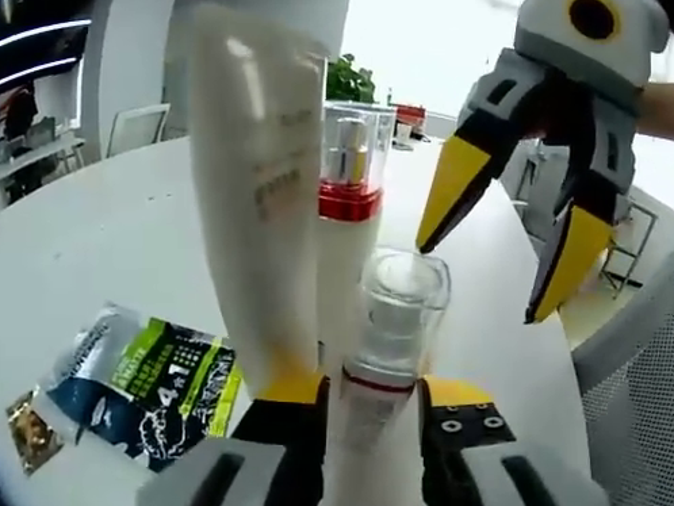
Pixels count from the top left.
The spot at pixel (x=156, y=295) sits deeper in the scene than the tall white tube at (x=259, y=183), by 16.1 cm.
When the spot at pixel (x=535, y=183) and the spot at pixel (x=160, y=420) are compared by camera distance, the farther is the spot at pixel (x=535, y=183).
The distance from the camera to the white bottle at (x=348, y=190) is 11.8 cm.
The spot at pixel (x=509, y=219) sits 48.0 cm from the camera.
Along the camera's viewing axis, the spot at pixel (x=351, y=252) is 12.5 cm out.
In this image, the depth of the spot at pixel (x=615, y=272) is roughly 178.7 cm.
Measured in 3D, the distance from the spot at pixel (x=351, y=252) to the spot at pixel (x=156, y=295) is 21.0 cm.
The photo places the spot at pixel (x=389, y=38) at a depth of 187.1 cm.
